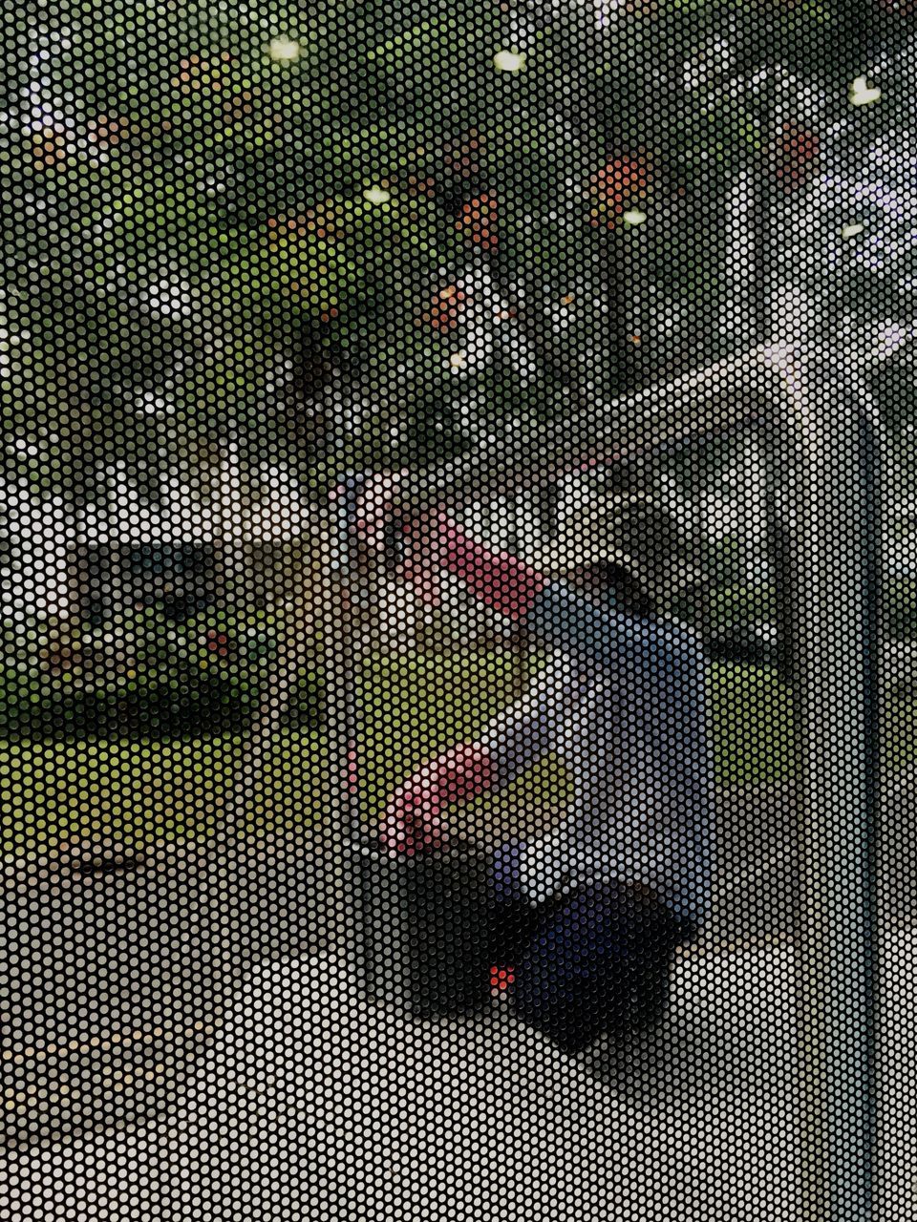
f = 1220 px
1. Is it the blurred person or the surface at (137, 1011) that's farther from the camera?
the blurred person
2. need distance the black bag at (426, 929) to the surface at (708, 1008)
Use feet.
2.4 feet
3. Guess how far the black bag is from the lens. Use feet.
8.4 feet
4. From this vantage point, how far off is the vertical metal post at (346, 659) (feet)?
8.1 feet
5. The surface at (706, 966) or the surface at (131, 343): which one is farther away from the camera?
the surface at (706, 966)
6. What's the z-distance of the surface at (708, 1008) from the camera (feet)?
9.2 feet
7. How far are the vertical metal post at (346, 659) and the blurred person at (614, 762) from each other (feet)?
2.2 feet
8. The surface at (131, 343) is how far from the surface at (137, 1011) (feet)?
4.1 feet
